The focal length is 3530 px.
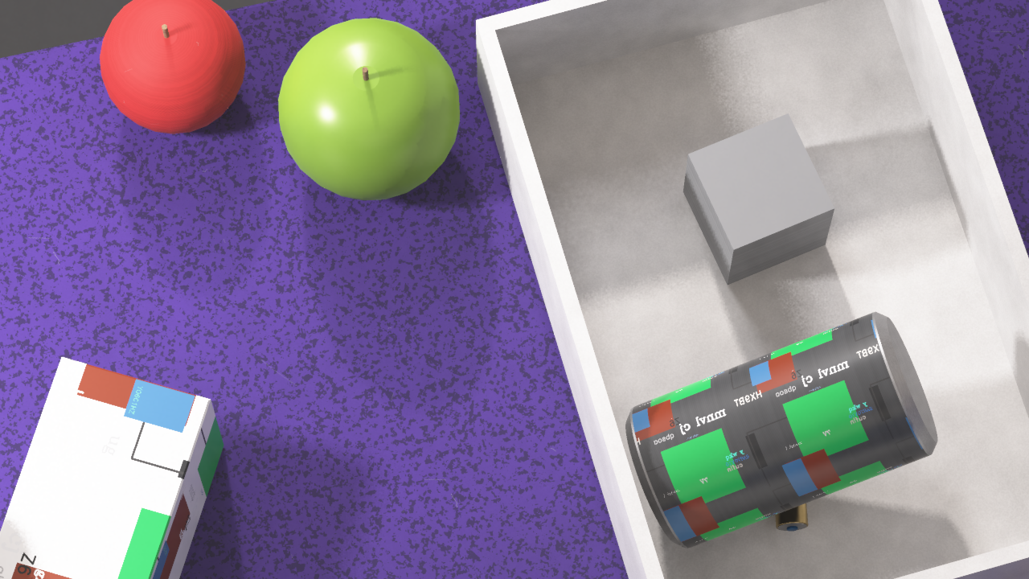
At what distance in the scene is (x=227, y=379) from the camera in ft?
5.225

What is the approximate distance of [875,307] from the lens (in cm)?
160.0

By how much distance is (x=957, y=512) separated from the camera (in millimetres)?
1570

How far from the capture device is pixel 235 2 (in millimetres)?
2616

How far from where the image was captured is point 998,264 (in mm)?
1561

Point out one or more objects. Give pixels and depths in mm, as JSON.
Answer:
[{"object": "can", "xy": [780, 430], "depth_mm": 1498}]

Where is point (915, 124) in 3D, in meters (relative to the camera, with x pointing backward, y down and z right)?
(-1.628, -0.076, 0.185)

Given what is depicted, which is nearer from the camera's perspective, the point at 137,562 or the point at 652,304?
the point at 137,562

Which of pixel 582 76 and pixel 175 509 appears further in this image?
pixel 582 76

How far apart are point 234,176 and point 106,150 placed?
61mm

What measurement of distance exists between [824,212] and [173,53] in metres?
0.299

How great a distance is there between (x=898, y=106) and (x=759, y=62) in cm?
6.7

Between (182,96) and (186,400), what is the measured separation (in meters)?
0.151

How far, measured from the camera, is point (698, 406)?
4.967 feet

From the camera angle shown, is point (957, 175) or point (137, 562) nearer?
point (137, 562)

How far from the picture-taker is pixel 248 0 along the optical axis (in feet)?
8.584

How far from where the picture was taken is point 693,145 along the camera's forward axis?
1.625 m

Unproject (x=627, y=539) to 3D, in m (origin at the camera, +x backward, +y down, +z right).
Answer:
(-1.523, 0.108, 0.049)
